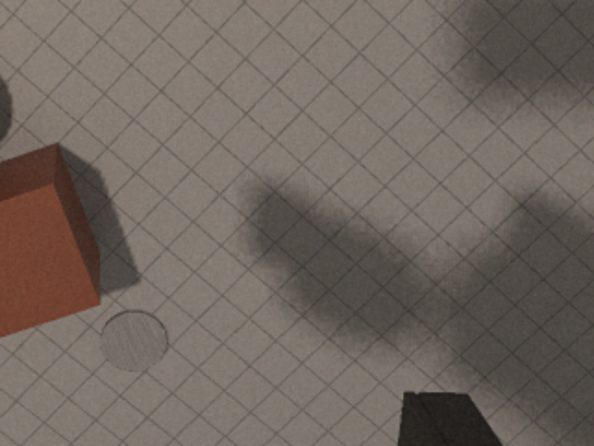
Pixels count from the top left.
Who is nearer to the camera, the cube at (x=13, y=245) or the coin at (x=134, y=341)?
That would be the cube.
What depth would a depth sensor at the camera report for the spot at pixel (x=495, y=409)?
About 15.8 inches from the camera.
Give me the depth of the spot at pixel (x=504, y=248).
It's 14.9 inches away.
Work out how far the spot at pixel (x=480, y=61) is from the camera's viewpoint.
Its depth is about 13.9 inches.
Say the depth of the spot at pixel (x=4, y=78).
It's about 13.0 inches away.
what is distance of the spot at pixel (x=559, y=260) to the camera
It's about 15.1 inches away.
Estimate depth: the spot at pixel (x=32, y=184).
The depth is 12.2 inches.
Using depth, how far is the cube at (x=13, y=245) from the coin at (x=134, y=341)?
Roughly 2.8 inches in a straight line.
